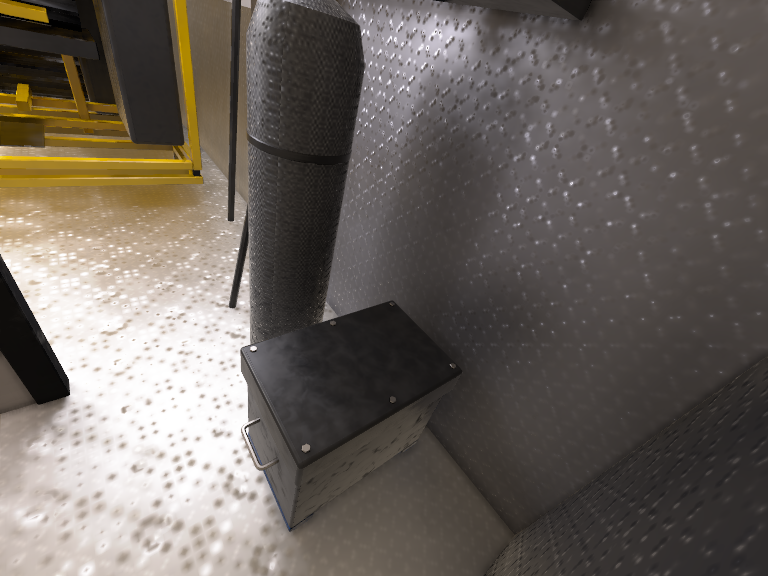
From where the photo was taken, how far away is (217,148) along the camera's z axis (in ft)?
6.93

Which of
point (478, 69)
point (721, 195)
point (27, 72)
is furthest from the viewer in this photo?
point (27, 72)

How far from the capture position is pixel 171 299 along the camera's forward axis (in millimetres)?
1176

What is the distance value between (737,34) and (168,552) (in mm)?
1226

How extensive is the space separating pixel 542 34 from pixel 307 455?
0.80 meters

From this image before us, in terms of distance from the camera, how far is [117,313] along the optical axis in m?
1.07

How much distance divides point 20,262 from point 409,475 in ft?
4.98

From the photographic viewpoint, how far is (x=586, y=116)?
513mm

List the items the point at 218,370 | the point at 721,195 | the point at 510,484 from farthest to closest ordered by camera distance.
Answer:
the point at 218,370
the point at 510,484
the point at 721,195

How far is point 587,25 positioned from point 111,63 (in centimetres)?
180.6

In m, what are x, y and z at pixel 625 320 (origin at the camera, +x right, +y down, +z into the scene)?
(0.400, 0.054, 0.532)

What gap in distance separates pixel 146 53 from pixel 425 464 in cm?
183.9

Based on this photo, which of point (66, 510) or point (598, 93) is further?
point (66, 510)

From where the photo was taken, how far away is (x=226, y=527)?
2.304 feet

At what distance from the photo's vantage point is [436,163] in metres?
0.76

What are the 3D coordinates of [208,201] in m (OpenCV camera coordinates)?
(-0.985, -0.485, 1.802)

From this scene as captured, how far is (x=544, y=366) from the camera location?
661 mm

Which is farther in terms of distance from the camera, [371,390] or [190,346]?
[190,346]

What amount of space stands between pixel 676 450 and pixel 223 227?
1779 millimetres

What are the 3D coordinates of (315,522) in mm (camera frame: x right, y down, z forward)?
(-159, 546, 747)

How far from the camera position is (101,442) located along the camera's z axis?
773 mm

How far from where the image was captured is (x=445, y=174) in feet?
2.46
